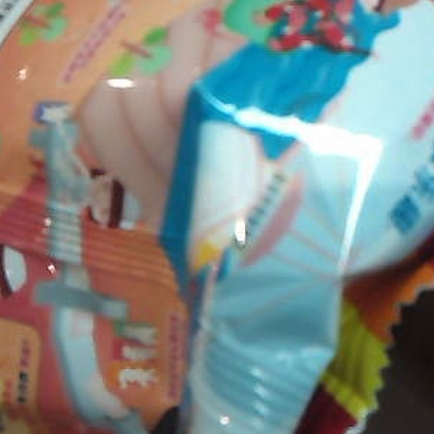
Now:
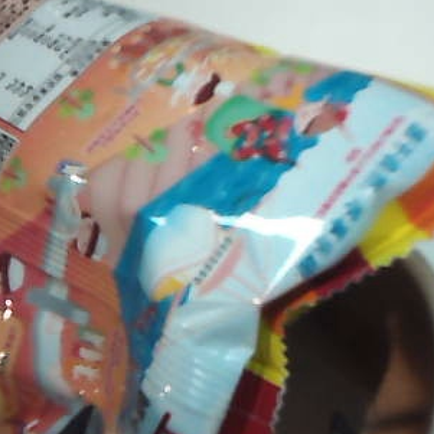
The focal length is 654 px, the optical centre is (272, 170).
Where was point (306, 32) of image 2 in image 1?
out of view
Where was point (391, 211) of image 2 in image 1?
out of view
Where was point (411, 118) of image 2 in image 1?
out of view
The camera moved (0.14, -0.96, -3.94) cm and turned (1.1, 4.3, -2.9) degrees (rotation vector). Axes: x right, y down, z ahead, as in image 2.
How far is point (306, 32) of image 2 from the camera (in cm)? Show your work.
Match in image 1: out of view, so can't triangulate
Depth: about 27.2 cm
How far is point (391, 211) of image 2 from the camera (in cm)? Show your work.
Match in image 1: out of view, so can't triangulate
Depth: about 11.8 cm
